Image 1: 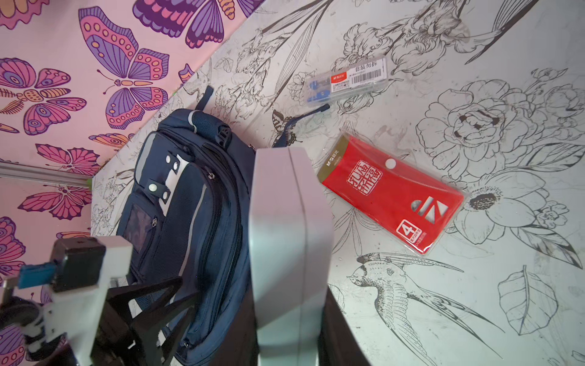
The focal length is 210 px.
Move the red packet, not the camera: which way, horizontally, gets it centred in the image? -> left
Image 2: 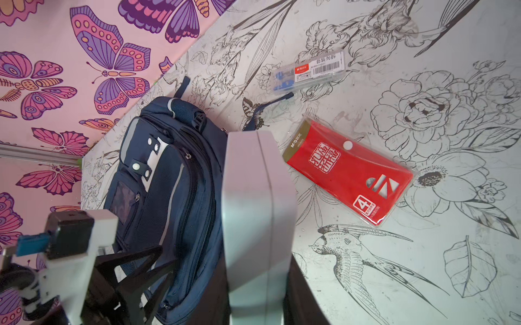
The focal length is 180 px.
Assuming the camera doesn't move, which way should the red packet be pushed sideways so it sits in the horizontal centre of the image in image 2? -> left
